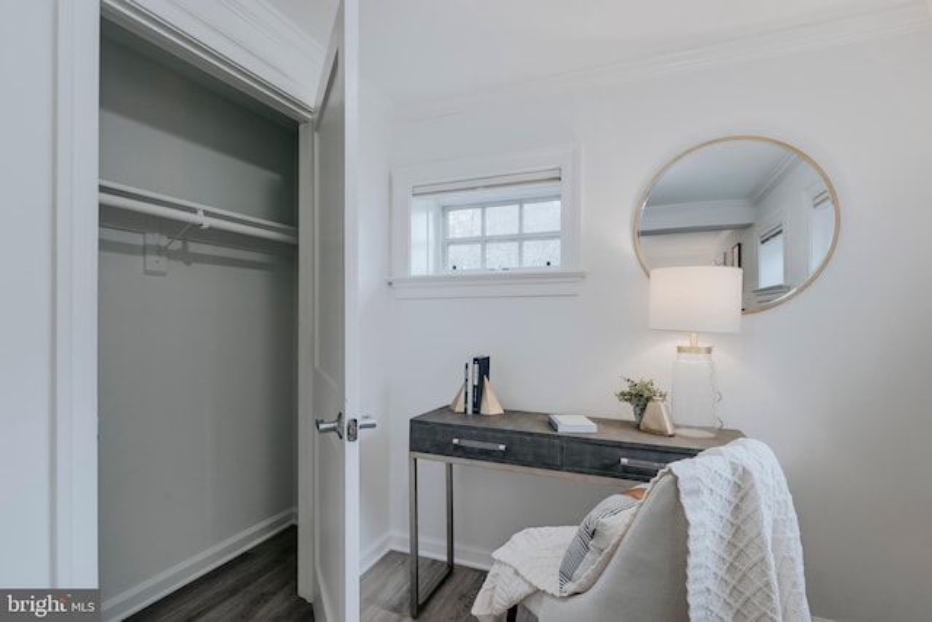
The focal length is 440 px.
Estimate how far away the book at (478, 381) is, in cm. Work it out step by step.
Edges: (480, 355), (478, 414)
Actual size ≈ 28.3 cm
Size in the image = √((480 - 478)² + (414 - 355)²) = 59 px
Distance from the camera = focal length · actual size / size in the image = 440 · 28.3 / 59 = 211.1 cm
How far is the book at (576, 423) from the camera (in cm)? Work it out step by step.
Edges: (549, 424), (596, 424)
Actual size ≈ 19.4 cm
Size in the image = 596 - 549 = 47 px
Distance from the camera = focal length · actual size / size in the image = 440 · 19.4 / 47 = 181.6 cm
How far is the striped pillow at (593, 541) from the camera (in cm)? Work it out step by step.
Edges: (632, 494), (558, 582)
Actual size ≈ 30.2 cm
Size in the image = √((632 - 558)² + (582 - 494)²) = 115 px
Distance from the camera = focal length · actual size / size in the image = 440 · 30.2 / 115 = 115.5 cm
